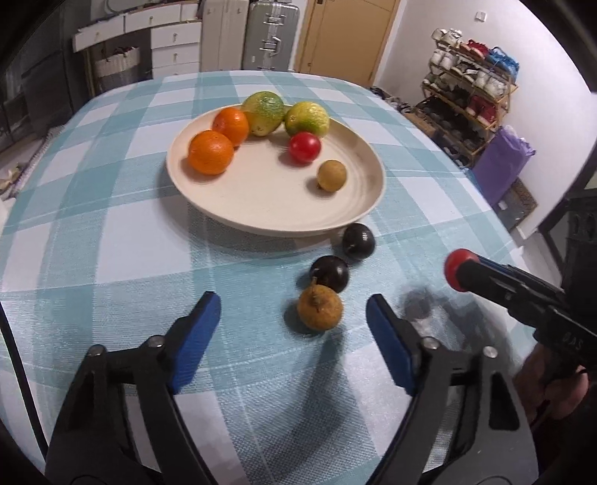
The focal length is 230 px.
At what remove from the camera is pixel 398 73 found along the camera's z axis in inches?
76.84

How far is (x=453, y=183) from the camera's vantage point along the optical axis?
321 mm

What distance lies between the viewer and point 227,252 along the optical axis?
0.17 metres

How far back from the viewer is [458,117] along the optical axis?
136.4 centimetres

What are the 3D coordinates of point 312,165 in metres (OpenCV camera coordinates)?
(0.021, -0.075, 0.247)

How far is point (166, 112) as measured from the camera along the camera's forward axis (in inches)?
11.58

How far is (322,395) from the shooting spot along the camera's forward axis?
118mm

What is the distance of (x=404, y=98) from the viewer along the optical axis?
200.4 cm

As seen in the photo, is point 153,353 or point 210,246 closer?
point 153,353

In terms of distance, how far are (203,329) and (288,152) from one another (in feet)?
0.71

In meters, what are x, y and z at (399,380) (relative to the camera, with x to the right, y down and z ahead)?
(0.044, 0.060, 0.073)

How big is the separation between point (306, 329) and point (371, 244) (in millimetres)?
82

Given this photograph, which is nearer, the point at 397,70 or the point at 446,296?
the point at 446,296

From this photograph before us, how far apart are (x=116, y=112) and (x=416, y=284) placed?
1.695 feet

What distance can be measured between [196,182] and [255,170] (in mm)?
61

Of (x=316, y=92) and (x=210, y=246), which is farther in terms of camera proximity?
(x=316, y=92)

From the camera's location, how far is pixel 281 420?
104 mm

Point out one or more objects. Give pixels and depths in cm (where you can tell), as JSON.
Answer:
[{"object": "shoe rack", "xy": [470, 100]}, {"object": "blue-and-white checked cloth", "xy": [112, 231], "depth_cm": 15.7}, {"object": "cream plate", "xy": [269, 209], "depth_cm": 19.7}, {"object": "red tomato", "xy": [304, 147], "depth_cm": 22.9}, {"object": "brown longan", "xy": [320, 307], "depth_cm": 13.0}, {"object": "purple bag", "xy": [504, 164]}]
